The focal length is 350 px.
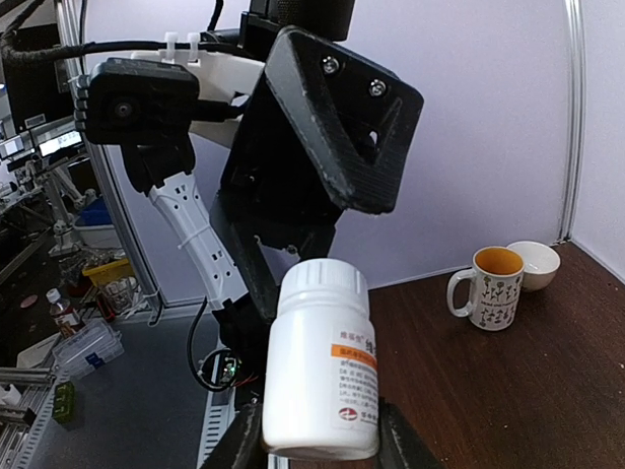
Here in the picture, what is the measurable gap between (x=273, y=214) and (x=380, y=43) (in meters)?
0.51

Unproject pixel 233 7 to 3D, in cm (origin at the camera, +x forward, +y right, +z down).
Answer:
(47.8, -13.1, -37.7)

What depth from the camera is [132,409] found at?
1.552ft

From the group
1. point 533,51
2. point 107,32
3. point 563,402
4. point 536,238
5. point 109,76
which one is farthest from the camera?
point 536,238

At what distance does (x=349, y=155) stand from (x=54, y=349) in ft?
2.42

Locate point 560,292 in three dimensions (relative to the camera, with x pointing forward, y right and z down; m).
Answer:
(0.544, 0.483, 0.114)

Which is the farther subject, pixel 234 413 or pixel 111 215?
pixel 111 215

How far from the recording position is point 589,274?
563 millimetres

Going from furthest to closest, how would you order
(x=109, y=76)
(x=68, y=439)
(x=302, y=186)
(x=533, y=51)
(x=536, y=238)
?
(x=536, y=238)
(x=533, y=51)
(x=68, y=439)
(x=302, y=186)
(x=109, y=76)

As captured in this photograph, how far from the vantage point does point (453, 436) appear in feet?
1.21

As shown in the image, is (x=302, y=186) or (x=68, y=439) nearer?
(x=302, y=186)

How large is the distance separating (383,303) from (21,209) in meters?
4.32

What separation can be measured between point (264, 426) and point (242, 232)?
9.1cm

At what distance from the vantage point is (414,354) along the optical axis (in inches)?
20.07

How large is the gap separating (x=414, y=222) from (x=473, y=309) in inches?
9.22

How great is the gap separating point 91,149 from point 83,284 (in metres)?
0.46

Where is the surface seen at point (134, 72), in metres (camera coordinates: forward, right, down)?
(0.118, -0.073, -0.066)

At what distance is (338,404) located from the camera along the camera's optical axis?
0.07 m

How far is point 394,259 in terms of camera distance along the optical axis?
0.73 metres

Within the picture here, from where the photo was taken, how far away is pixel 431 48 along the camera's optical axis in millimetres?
541

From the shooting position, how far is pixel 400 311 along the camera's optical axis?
2.000 ft

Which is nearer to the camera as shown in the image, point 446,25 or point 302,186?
point 302,186

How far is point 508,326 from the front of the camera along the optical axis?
0.51m
